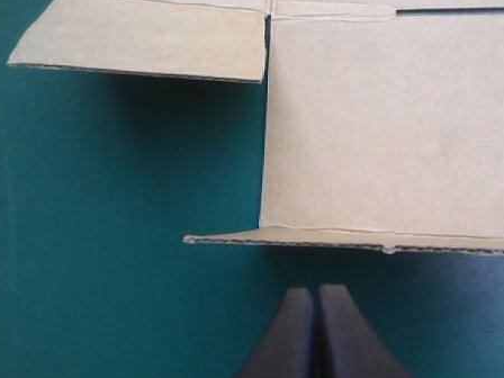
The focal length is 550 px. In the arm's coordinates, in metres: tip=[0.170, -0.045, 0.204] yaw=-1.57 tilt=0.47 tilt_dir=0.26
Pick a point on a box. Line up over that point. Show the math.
Box: at (473, 91)
Spot straight below the gripper: (352, 277)
Error right in the picture ≈ 0.057 m
Error up in the picture ≈ 0.083 m
Picture right, in the arm's axes = (cos(yaw), sin(yaw)) = (cos(-1.57), sin(-1.57)) = (0.001, -1.000)
Picture up, in the arm's axes = (-sin(yaw), cos(yaw)) = (1.000, 0.001)
Move = error right × picture right + error up × picture up = 0.057 × (0.001, -1.000) + 0.083 × (1.000, 0.001) = (0.083, -0.057) m
Target = tip + move = (0.170, -0.045) + (0.083, -0.057) = (0.253, -0.102) m
Length of the move = √(0.083² + (-0.057)²) = 0.101 m
Lined up before moving (within 0.02 m)? 0.101 ≥ 0.02, so no
